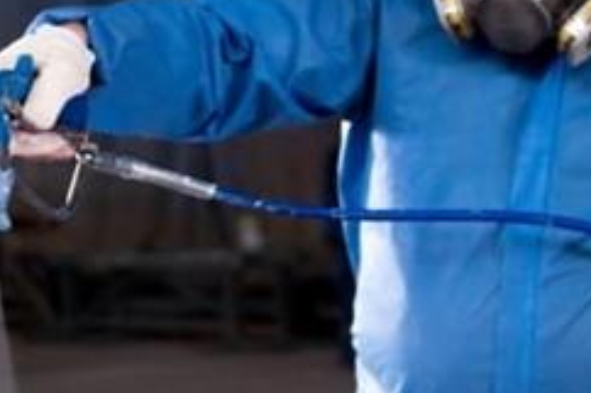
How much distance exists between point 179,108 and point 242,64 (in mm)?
104

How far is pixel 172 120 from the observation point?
1.90 metres

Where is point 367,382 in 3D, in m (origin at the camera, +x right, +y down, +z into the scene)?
(0.08, 0.22, 2.06)

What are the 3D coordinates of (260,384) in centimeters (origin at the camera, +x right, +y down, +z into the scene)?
(-16, 86, 809)

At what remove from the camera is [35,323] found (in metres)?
11.1

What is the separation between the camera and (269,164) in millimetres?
9933

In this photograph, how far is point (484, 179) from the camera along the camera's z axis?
6.34 feet

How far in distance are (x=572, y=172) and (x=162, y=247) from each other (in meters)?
8.90

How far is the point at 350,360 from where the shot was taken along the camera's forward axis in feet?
28.1

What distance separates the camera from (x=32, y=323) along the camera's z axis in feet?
36.4

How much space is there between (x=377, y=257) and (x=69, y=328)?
8701 millimetres

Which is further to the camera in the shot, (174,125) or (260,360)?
(260,360)

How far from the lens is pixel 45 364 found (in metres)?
9.21

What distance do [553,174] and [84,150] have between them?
511 mm

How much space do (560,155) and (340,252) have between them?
23.3ft

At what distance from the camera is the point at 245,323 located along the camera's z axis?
1015cm

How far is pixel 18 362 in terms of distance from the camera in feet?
30.9

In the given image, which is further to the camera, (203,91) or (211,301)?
(211,301)

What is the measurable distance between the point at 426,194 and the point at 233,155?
8.18 meters

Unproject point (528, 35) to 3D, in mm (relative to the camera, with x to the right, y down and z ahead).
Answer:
(259, -179, 1951)

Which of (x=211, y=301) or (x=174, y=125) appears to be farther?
(x=211, y=301)
